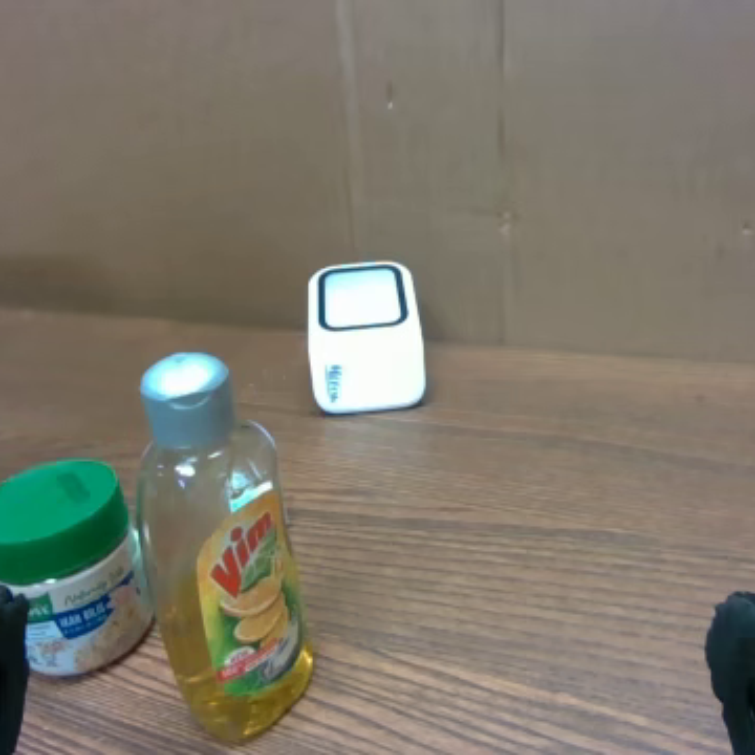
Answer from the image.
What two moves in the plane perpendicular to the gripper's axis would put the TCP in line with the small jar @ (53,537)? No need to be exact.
14 centimeters to the left / 11 centimeters down
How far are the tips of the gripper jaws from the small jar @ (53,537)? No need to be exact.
25 centimeters
